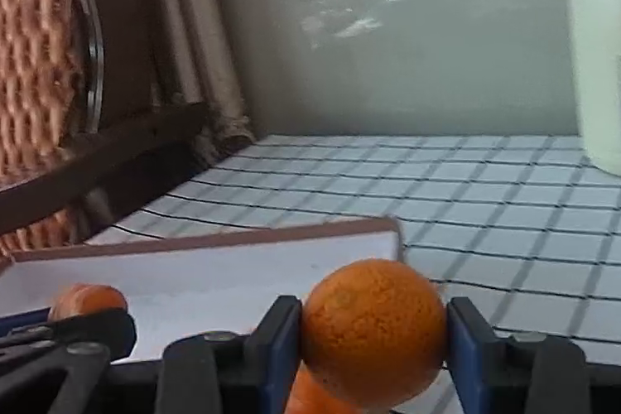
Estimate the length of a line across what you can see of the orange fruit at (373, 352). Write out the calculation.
Real size ≈ 3.1 cm
Opposite edges: (373, 259), (373, 406)
Apparent size = 406 - 259 = 147 px
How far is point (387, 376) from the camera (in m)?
0.116
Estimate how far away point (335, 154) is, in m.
0.695
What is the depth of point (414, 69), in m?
0.716
